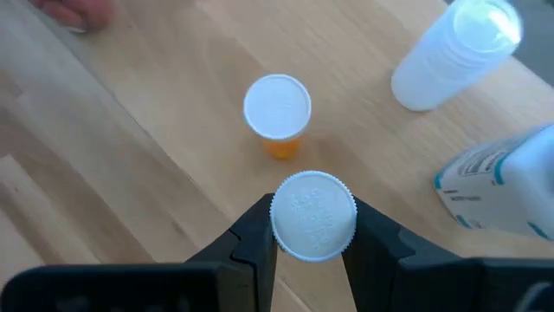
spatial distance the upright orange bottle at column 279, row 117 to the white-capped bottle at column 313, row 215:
0.042 m.
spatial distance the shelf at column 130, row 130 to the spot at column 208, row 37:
0.198 m.
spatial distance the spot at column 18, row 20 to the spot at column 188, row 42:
0.330 m.
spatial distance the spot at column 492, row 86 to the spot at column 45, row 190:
0.427 m.
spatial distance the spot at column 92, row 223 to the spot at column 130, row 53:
0.218 m.
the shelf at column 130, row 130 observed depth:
0.322 m.
